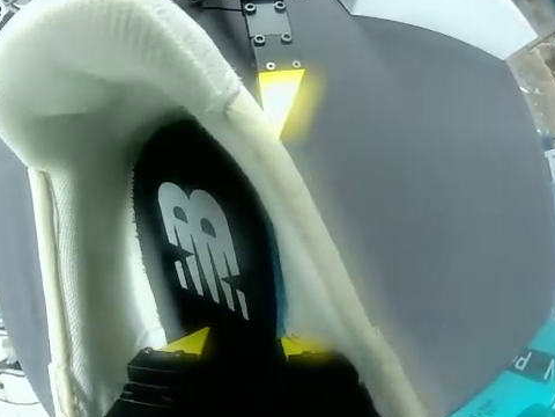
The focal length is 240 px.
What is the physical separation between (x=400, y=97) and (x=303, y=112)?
3.04 inches

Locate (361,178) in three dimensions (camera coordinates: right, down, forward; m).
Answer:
(0.049, -0.018, 0.137)

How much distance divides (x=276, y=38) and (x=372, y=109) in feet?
0.265

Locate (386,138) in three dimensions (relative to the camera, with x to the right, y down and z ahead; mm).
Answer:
(71, -46, 142)

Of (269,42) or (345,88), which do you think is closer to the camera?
(269,42)

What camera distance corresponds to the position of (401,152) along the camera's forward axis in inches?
5.59

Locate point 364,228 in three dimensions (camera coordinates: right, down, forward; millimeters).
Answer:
(51, 11, 135)

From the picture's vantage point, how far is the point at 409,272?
0.136 meters

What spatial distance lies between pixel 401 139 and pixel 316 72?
2.74 inches

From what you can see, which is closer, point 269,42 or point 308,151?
point 269,42

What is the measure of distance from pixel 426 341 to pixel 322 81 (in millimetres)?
190

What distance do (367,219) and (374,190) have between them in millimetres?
18

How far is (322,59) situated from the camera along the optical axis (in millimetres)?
143

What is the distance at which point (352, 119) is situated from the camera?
140 mm

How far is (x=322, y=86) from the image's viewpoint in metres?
0.141

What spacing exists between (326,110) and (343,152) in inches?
1.10

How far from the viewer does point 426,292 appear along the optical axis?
5.36 inches

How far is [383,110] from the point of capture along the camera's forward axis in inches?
5.65

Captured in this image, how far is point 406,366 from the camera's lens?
131 millimetres

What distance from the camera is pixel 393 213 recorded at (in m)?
0.138
